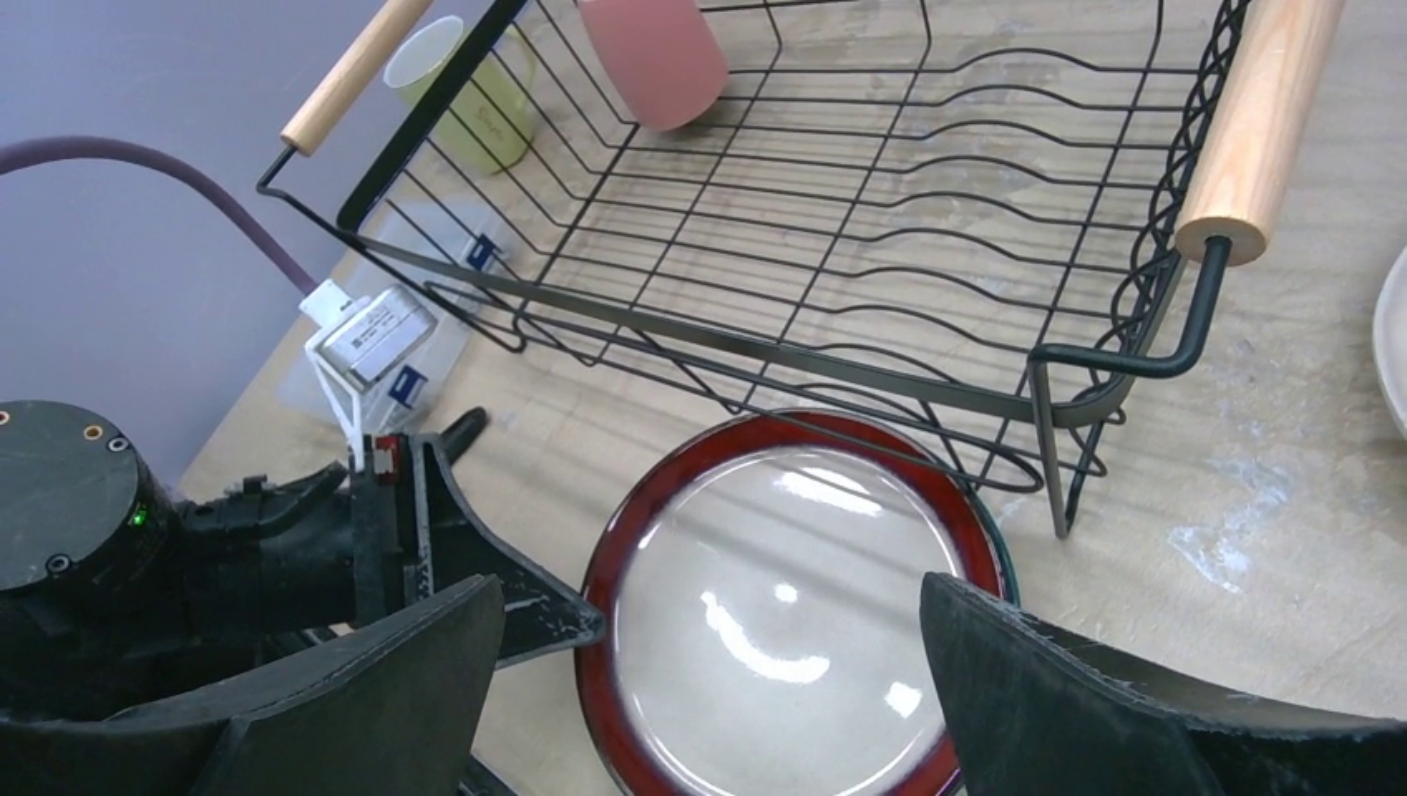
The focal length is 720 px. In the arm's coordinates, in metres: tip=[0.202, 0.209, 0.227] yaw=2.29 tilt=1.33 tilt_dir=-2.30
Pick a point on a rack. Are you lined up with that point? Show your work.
Rack: pixel (881, 249)
Spot straight below the gripper: (910, 720)
Offset right in the picture ≈ 0.021 m (as if seen from straight overhead; perspective puts the point's pixel left of the landing spot)
Offset up in the picture ≈ 0.264 m
Picture right, in the arm's axes = (cos(yaw), sin(yaw)) = (cos(2.29), sin(2.29)) = (-0.659, 0.752)
Picture up, in the arm's axes = (-sin(yaw), cos(yaw)) = (-0.752, -0.659)
Move = offset right × picture right + offset up × picture up = 0.021 × (-0.659, 0.752) + 0.264 × (-0.752, -0.659) = (-0.212, -0.158) m
Goal = tip + move = (0.202, 0.209) + (-0.212, -0.158) = (-0.010, 0.051) m
Length of the move = √((-0.212)² + (-0.158)²) = 0.264 m
Lined up (within 0.02 m)? 0.264 ≥ 0.02, so no
